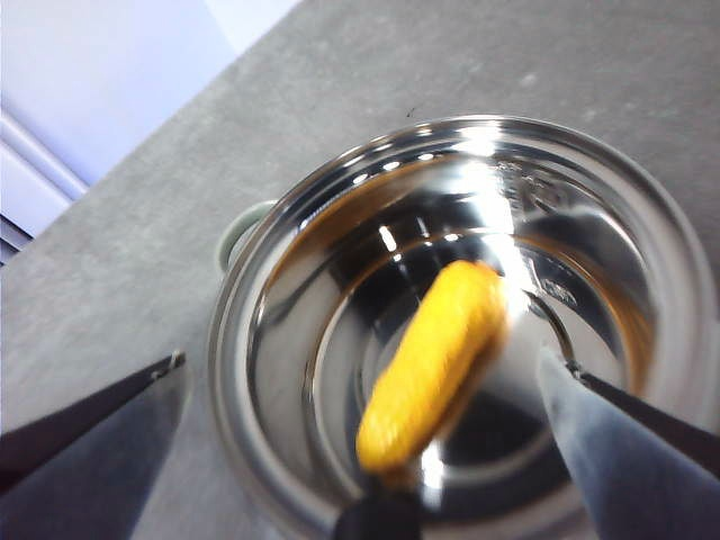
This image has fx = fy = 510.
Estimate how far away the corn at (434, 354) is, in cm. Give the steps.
Physical size: about 13.1 cm
Edge pixels: (364, 469), (489, 268)
Size in the image = sqrt((489 - 364)^2 + (469 - 268)^2) = 237 px
Depth = focal length * physical size / size in the image = 510 * 13.1 / 237 = 28.2 cm
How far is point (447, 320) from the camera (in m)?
0.282
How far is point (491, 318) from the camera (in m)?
0.292
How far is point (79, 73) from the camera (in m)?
1.157
